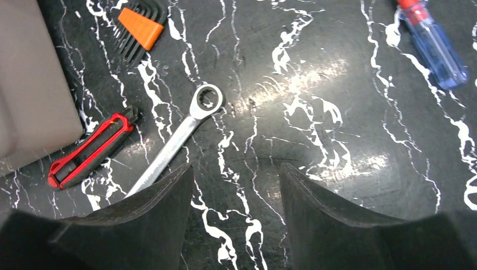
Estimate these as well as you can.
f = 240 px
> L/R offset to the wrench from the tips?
1.5 in to the left
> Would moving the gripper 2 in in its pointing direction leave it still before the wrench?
Yes
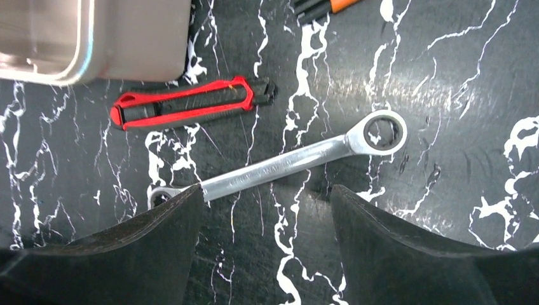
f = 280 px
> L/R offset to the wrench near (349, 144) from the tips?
2.4 in to the right
